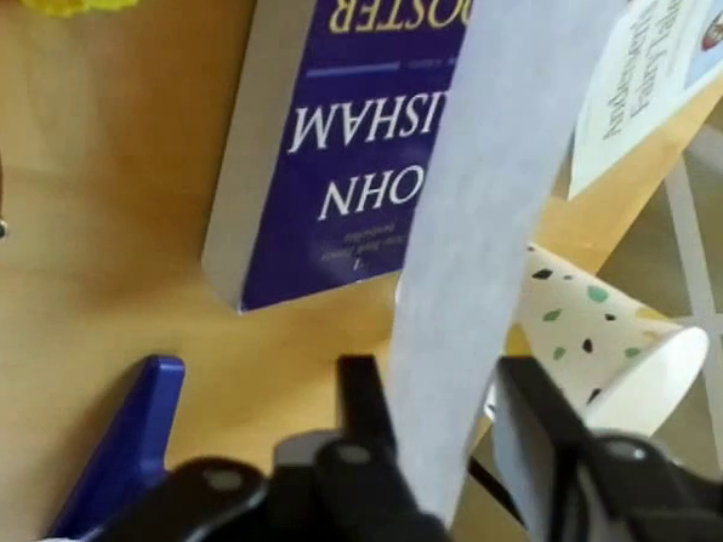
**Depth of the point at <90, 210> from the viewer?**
0.243 m

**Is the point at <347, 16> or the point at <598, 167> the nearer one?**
The point at <347, 16>

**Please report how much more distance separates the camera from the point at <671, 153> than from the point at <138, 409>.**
0.196 m

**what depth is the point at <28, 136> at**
0.216 m

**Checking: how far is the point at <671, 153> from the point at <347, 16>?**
0.309 m

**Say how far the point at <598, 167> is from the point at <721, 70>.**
0.083 m

